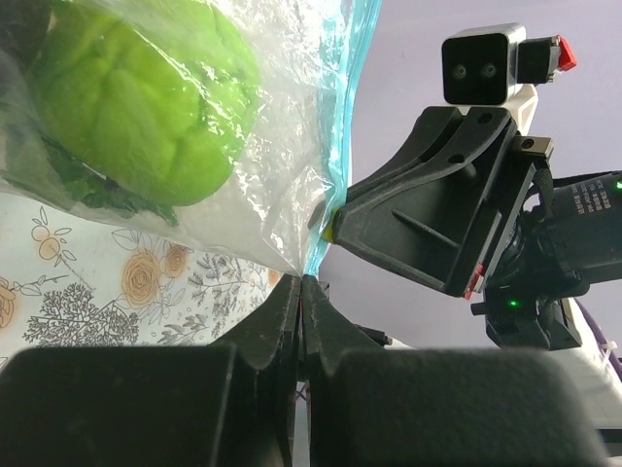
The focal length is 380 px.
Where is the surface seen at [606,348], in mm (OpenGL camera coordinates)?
(293, -108, -363)

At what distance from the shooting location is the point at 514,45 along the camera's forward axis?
21.2 centimetres

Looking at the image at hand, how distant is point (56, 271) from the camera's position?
213 mm

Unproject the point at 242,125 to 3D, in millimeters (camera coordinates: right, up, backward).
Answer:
(-17, 31, -106)

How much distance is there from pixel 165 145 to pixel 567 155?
0.749 m

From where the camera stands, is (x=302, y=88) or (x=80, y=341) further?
(x=80, y=341)

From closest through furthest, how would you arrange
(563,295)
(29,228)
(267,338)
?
(267,338)
(29,228)
(563,295)

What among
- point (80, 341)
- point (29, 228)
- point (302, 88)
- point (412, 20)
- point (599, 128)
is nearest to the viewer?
point (302, 88)

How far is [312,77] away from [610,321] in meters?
0.709

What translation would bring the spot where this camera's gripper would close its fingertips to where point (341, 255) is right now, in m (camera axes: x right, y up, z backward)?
(0.080, -0.020, -0.642)

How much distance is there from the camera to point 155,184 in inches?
3.98

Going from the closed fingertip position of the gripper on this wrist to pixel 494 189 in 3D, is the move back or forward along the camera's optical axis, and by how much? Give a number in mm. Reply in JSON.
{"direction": "forward", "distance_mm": 54}

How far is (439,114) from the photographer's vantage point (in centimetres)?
22.0

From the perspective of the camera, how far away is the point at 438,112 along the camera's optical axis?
0.724 ft

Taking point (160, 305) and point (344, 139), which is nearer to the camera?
point (344, 139)

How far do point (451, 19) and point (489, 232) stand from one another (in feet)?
2.143

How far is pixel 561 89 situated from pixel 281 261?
73.1cm

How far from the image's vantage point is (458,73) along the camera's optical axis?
23.2 cm

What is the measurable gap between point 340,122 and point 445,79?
139 millimetres

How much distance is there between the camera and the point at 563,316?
29.6cm

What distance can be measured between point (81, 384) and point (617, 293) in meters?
0.769

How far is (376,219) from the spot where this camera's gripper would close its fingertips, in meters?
0.045

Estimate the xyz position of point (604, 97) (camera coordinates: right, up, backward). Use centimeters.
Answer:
(50.2, 23.1, -62.7)

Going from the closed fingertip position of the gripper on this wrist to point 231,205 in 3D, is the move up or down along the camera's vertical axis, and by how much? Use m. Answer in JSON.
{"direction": "up", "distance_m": 0.027}

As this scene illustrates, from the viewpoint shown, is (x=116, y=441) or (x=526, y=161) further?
(x=526, y=161)

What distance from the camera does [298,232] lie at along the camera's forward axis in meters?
0.132

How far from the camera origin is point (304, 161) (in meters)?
0.129
